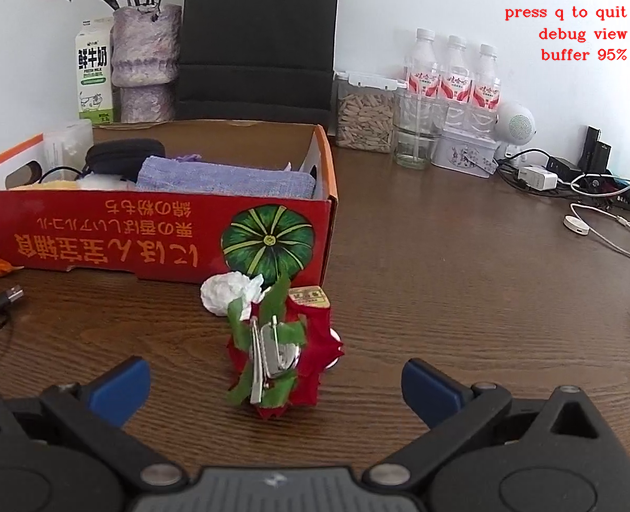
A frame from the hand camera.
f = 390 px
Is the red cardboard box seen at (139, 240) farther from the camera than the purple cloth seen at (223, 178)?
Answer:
Nope
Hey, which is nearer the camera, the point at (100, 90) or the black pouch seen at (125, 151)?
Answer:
The black pouch seen at (125, 151)
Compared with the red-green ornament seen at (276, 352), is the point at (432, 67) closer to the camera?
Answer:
Nope
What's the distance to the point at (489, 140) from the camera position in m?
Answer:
0.580 m
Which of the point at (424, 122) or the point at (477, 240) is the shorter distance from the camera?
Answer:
The point at (477, 240)
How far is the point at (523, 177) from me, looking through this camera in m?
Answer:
0.605 m
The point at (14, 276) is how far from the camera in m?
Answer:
0.243 m
